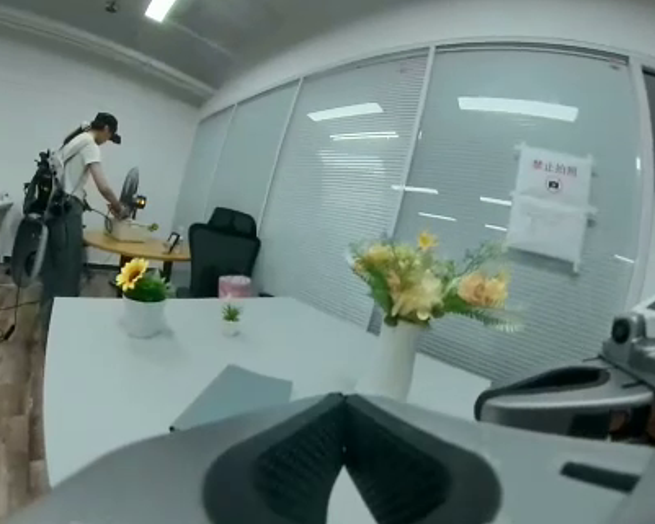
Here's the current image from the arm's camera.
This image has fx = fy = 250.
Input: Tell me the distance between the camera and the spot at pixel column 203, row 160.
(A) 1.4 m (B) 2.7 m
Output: B
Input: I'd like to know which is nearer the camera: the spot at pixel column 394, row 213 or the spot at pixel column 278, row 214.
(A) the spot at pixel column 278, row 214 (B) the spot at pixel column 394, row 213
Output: B
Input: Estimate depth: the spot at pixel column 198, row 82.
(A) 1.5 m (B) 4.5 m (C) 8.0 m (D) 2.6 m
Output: D
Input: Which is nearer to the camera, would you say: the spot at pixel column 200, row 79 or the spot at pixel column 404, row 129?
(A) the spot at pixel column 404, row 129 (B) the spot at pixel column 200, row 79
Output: A
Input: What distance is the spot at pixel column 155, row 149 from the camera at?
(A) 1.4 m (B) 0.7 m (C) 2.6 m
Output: C
